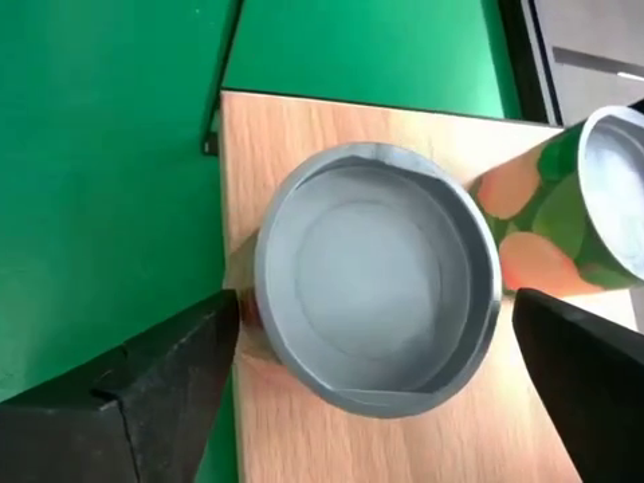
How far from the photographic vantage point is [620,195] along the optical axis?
14.0 centimetres

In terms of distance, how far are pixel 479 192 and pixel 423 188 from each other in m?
0.082

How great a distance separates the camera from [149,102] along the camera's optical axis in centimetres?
18.9

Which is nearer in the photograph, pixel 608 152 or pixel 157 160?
pixel 608 152

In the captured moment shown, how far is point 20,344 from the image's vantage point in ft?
0.509

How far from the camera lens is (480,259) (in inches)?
4.09

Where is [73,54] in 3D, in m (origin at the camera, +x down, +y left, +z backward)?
(-0.076, 0.101, -0.182)

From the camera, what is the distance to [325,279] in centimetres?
9.8

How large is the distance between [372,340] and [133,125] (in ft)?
0.468

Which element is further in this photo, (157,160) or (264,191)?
(157,160)

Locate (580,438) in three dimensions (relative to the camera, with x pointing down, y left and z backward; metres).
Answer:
(0.038, -0.050, -0.081)

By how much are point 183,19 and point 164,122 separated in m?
0.053

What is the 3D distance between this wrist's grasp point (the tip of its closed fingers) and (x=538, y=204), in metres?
0.075

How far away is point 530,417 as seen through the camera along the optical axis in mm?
168

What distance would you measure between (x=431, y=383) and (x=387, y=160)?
0.168 ft

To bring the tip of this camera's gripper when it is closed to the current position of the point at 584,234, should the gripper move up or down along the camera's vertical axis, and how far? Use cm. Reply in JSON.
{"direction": "up", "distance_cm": 2.0}

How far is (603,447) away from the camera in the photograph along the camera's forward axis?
75 millimetres

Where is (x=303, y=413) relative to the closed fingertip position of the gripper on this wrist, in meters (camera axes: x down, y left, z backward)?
(0.036, 0.022, -0.030)

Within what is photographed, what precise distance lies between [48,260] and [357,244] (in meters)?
0.124

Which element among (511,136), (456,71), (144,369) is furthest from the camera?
(456,71)

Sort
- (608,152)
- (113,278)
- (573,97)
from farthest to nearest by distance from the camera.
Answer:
(573,97), (113,278), (608,152)

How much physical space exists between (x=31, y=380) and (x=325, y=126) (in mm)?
135

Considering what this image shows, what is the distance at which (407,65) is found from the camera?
247 millimetres

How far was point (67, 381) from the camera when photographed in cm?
6.5

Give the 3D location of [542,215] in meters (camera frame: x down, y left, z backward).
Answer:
(-0.009, -0.075, -0.143)

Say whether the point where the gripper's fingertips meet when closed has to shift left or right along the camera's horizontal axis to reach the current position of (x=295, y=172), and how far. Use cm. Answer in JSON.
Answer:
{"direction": "left", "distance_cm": 2.2}

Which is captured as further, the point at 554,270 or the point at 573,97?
the point at 573,97
